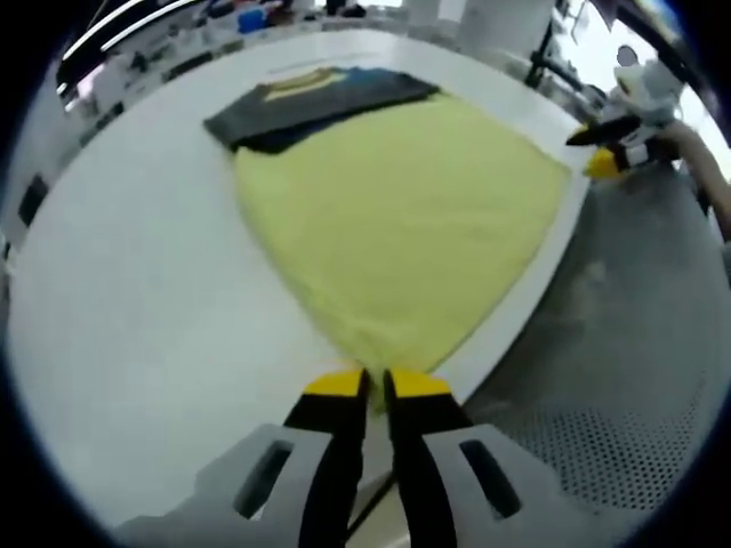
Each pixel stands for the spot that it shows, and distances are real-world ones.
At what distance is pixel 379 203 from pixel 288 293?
9.2cm

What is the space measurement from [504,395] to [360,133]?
0.266 metres

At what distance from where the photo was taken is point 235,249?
0.497 ft

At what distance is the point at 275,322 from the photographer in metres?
0.131

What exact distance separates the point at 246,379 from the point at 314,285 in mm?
70

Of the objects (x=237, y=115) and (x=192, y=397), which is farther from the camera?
(x=237, y=115)

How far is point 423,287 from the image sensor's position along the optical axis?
147 mm

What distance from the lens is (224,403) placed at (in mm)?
105

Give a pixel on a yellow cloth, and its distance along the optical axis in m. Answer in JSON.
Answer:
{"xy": [400, 217], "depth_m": 0.171}

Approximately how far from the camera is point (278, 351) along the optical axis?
4.89 inches

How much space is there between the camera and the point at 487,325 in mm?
141

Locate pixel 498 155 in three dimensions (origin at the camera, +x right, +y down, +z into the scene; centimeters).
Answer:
(14.4, -12.9, 23.2)

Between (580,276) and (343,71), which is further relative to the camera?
(343,71)

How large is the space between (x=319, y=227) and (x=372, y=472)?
0.512 ft

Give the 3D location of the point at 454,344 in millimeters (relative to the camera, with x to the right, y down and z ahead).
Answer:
(47, 45, 133)

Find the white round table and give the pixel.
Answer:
(126, 297)

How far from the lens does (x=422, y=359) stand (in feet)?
0.417

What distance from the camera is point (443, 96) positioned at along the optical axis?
306 millimetres

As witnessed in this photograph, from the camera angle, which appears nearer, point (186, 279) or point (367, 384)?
point (367, 384)
